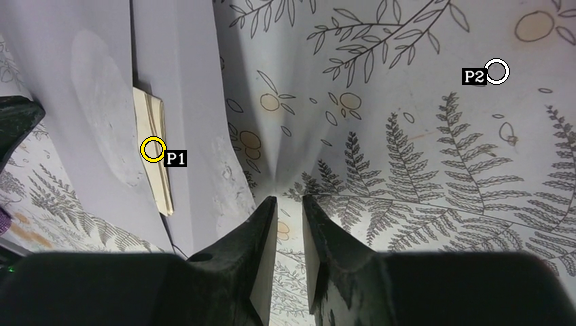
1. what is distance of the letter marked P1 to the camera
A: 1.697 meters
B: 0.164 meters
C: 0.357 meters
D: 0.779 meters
B
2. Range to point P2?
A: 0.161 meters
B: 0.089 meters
B
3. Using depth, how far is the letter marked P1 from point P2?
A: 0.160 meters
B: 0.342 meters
A
